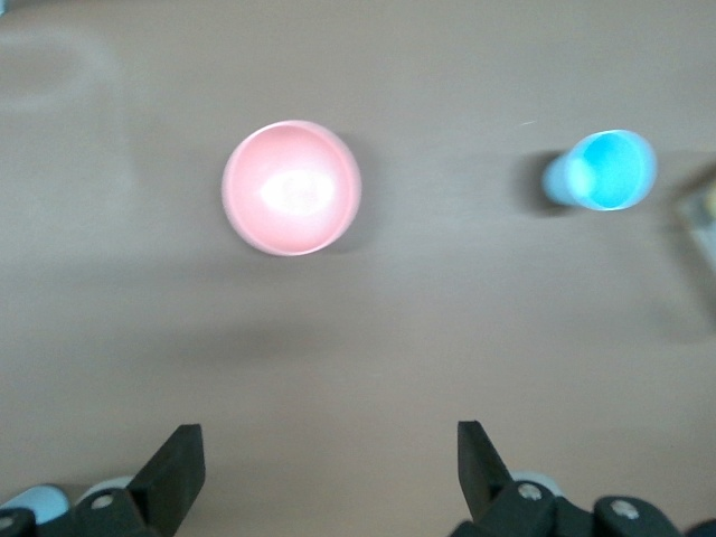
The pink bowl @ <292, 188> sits 484mm from the camera.
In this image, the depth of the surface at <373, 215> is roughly 499mm.
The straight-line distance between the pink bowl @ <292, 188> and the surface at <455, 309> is 234mm.
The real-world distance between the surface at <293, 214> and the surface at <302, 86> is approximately 144mm.
